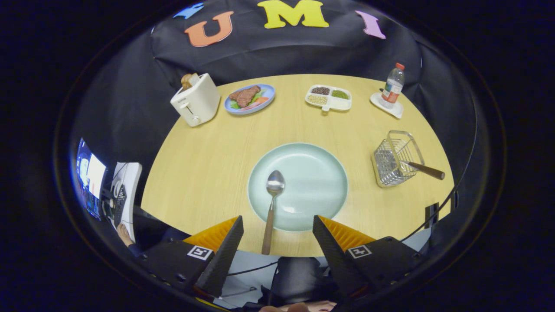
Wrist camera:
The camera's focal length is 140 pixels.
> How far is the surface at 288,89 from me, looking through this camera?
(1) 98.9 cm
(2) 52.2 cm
2
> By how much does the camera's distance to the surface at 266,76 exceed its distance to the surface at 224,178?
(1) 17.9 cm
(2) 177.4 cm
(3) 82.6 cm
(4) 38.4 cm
4
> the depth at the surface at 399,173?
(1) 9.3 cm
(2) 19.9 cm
2
